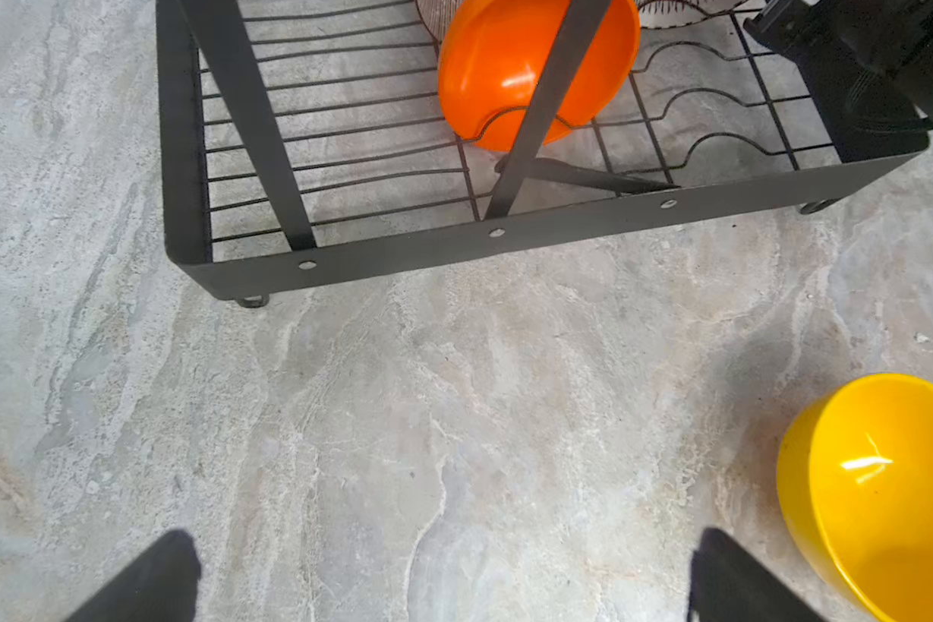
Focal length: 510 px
- to reach the orange bowl at pixel (509, 49) the gripper should move how much each direction in its frame
A rough figure will do.
- 2 in to the right, 2 in up and 10 in forward
- left/right distance from the fingertips to the yellow bowl at pixel (911, 507)
A rough figure will do.
- 10 in to the right
- Find the distance between the yellow bowl at pixel (911, 507) and the camera. A rough figure will do.
- Roughly 11 in
